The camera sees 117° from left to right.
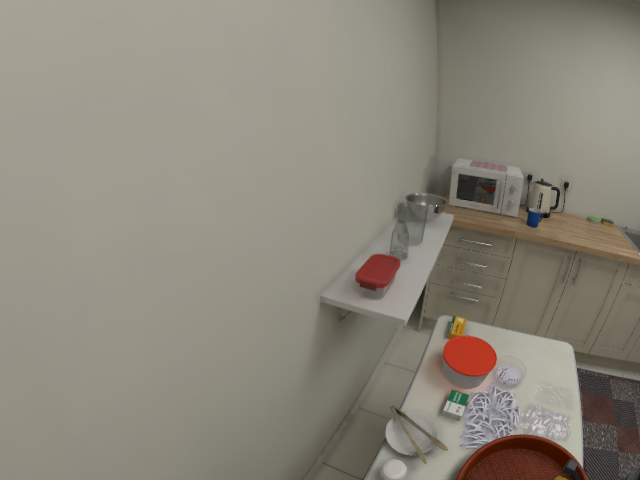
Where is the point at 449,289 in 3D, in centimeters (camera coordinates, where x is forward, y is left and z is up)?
(190.8, -84.1, -32.1)

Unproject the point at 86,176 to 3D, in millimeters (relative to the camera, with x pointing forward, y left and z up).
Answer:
(297, 278, 75)

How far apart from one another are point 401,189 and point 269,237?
100.0cm

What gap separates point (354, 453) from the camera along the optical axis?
4.340 ft

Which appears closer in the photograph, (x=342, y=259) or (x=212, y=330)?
(x=212, y=330)

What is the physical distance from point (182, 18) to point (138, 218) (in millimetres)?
296

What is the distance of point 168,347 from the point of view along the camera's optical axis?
45.3 centimetres

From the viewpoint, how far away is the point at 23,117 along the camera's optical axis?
208 millimetres

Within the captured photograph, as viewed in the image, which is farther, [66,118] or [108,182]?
[108,182]

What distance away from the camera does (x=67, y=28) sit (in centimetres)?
21.5

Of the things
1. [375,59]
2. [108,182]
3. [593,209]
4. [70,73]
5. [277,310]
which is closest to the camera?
[70,73]

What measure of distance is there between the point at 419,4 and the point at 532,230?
1435mm

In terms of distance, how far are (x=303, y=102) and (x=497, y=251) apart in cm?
152.3

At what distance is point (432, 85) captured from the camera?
5.945ft

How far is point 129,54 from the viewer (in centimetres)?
29.9

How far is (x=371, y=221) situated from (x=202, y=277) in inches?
31.15

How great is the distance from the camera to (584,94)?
1425 mm

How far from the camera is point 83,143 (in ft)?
0.929

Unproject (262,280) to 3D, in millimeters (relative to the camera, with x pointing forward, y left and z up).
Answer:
(652, 121, -85)

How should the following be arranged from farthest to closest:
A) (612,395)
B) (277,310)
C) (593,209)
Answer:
(593,209)
(612,395)
(277,310)

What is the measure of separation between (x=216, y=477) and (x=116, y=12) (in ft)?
3.085

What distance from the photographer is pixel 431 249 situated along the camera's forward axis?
1143 millimetres

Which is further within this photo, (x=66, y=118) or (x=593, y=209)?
(x=593, y=209)
